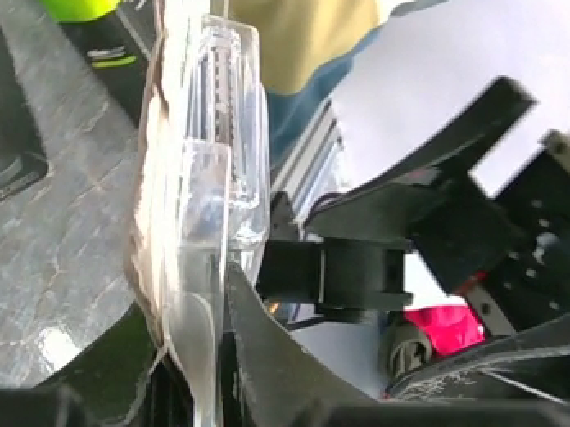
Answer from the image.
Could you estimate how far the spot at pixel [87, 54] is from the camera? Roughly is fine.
Looks like 43 cm.
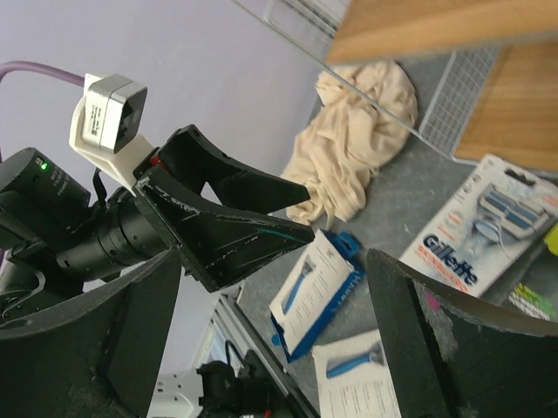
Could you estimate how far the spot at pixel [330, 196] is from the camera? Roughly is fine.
Looks like 59 cm.
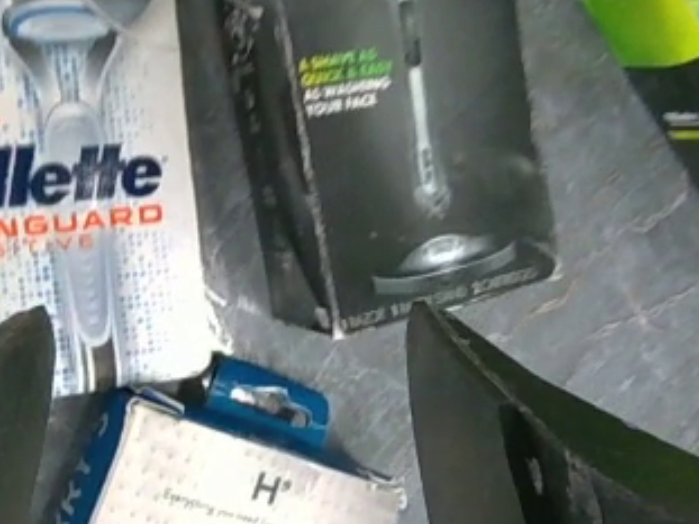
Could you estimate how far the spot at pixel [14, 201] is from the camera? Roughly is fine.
Looks like 28 cm.
